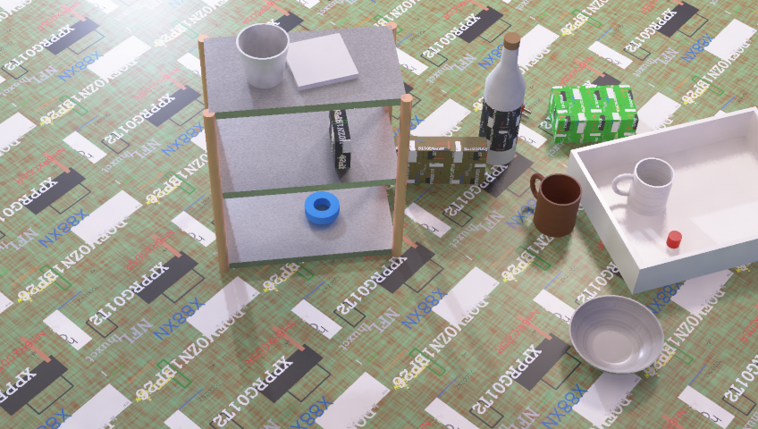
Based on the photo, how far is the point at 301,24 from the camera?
2804 mm

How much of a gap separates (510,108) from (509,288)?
1.115ft

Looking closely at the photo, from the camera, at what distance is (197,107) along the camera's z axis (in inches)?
103.72

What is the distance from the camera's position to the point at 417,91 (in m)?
2.68

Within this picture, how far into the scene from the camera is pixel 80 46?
2740 mm

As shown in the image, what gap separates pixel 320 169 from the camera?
2.25 m

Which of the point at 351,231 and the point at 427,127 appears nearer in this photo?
the point at 351,231

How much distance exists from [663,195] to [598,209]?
0.13m

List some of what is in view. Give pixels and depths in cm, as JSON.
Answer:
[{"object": "box", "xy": [446, 159], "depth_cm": 246.9}, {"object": "mug", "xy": [556, 204], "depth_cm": 237.6}]

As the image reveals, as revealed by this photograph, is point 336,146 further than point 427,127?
No

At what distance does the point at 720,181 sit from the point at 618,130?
0.22 metres

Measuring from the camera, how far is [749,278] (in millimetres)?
2397

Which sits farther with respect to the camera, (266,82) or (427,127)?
(427,127)

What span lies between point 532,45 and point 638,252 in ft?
1.91

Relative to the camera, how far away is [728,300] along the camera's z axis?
2.36 meters

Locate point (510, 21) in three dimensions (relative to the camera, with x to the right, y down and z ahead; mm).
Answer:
(286, -420, 2831)

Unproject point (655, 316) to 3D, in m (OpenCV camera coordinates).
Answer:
(0.483, 0.179, 2.278)

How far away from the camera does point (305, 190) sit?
7.345 feet
